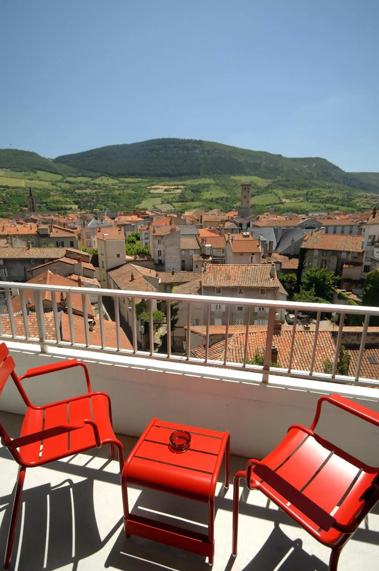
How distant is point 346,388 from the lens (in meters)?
1.94

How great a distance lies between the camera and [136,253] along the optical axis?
3962 centimetres

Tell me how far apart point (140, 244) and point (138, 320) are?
2911 cm

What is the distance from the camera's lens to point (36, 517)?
1.72m

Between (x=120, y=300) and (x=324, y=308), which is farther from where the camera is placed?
(x=120, y=300)

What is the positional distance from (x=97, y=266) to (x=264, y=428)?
37.9 meters

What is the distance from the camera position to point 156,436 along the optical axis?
5.68 feet

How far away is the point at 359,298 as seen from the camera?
32.0 m

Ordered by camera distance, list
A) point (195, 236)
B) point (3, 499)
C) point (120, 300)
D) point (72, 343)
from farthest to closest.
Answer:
point (195, 236) > point (120, 300) > point (72, 343) > point (3, 499)

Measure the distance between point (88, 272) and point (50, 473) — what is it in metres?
27.8

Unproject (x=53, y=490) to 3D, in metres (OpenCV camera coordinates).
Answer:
(-0.90, 1.35, 1.90)

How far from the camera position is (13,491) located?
188 centimetres

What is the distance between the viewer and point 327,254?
36.4 meters

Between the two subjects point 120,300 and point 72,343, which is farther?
point 120,300

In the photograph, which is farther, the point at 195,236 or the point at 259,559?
the point at 195,236

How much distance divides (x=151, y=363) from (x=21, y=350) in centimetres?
116

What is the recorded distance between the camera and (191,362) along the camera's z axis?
7.34ft

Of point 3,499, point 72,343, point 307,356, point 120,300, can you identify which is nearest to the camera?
point 3,499

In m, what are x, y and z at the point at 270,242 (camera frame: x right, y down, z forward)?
(11.40, -6.00, 41.04)

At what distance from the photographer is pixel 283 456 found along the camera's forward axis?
150 cm

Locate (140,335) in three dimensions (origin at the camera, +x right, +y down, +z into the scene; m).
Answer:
(-2.67, 2.74, 16.03)

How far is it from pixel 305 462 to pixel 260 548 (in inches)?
22.1

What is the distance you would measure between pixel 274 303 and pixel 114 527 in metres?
1.63
